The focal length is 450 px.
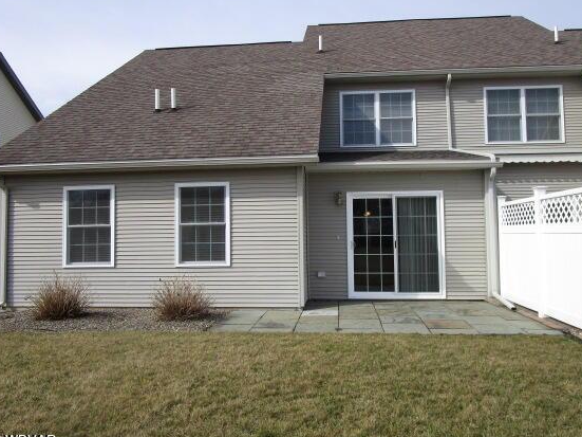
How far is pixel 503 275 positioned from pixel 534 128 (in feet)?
12.5

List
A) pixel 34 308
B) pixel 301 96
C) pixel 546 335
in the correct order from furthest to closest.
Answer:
pixel 301 96 > pixel 34 308 > pixel 546 335

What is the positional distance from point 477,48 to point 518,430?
34.8ft

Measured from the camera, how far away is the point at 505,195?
9.98 metres

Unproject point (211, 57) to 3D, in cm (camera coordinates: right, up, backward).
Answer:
(-241, 490, -1373)

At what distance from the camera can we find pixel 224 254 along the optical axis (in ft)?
29.8

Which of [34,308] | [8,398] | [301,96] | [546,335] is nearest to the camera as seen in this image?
[8,398]

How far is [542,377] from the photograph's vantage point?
4.72 m

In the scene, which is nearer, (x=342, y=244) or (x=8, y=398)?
(x=8, y=398)

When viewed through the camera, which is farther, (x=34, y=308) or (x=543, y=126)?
(x=543, y=126)

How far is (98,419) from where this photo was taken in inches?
155

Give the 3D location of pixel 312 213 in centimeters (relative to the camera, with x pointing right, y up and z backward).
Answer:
(46, 12, -993)

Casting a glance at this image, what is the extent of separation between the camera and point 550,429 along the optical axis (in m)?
3.64

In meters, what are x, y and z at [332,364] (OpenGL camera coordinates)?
(0.47, -1.66, -5.20)

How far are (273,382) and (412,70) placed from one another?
8.34m

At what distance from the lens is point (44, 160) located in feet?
30.1

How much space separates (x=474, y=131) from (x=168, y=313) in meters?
7.92

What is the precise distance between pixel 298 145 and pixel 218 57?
6558mm

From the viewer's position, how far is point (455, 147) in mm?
10608

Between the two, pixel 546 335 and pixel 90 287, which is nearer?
pixel 546 335

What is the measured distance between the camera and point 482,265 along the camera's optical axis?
9.60m

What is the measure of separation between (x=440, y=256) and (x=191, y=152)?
18.3 feet

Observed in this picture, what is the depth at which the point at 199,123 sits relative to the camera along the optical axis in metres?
9.96
